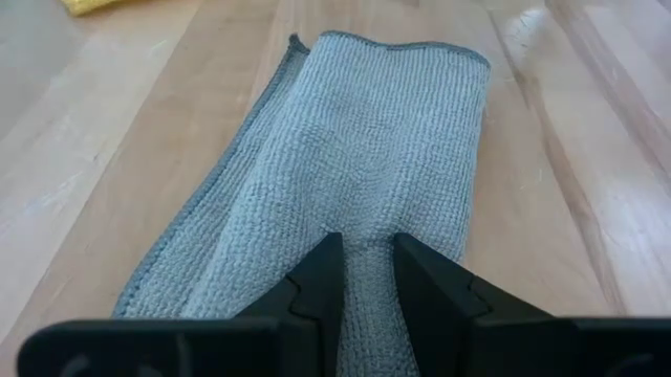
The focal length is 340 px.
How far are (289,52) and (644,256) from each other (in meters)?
0.172

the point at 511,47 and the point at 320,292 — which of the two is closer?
the point at 320,292

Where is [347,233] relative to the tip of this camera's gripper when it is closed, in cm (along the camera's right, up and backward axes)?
(-0.7, 0.5, -0.2)

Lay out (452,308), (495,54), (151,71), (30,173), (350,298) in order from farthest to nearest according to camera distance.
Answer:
(495,54) → (151,71) → (30,173) → (350,298) → (452,308)

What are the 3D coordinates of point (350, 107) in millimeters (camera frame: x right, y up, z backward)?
(5, 35, -139)

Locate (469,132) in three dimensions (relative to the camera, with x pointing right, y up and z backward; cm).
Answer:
(5.1, 2.3, -13.3)

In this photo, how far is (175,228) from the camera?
110 millimetres

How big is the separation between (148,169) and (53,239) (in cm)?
3.7

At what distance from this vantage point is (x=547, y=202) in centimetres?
13.4

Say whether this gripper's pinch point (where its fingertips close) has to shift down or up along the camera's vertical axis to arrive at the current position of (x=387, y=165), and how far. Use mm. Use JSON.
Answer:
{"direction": "up", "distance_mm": 29}

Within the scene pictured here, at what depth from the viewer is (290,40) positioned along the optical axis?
177 millimetres

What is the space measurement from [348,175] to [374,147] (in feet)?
0.057

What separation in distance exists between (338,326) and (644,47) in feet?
0.836

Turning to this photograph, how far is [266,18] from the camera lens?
19.3cm

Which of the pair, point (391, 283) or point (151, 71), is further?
point (151, 71)

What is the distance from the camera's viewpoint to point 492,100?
0.168 m

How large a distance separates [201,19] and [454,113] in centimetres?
14.7

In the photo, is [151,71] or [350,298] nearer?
[350,298]

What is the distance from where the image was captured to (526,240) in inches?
4.88

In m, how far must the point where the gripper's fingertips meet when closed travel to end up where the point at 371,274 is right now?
0.008

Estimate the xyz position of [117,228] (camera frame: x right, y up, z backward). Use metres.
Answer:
(-0.074, -0.013, -0.114)

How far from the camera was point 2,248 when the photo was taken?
0.107 meters

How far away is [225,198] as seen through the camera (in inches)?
4.68

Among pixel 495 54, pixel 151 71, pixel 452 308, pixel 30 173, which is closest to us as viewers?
pixel 452 308

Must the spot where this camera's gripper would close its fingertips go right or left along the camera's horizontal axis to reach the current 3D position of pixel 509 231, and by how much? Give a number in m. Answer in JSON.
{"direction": "right", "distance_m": 0.053}

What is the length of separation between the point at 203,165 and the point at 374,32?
126 millimetres

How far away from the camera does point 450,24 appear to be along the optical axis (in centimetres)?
20.4
